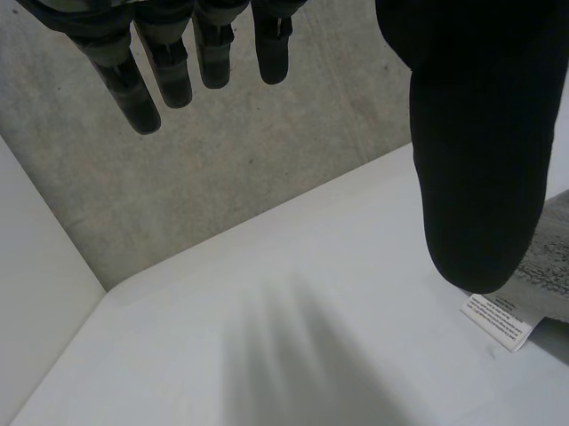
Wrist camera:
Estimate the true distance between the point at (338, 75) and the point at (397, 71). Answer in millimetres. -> That's roughly 117 millimeters.
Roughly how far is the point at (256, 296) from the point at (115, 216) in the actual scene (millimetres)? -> 358 millimeters or so.
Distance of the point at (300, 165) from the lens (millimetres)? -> That's 656 millimeters.
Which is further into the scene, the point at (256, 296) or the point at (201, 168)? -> That would be the point at (201, 168).
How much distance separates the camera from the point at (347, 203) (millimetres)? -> Maybe 533 millimeters.
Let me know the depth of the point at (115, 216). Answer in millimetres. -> About 623 millimeters from the camera.
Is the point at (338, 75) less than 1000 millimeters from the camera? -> yes
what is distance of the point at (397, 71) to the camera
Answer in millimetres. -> Roughly 649 millimeters from the viewpoint.
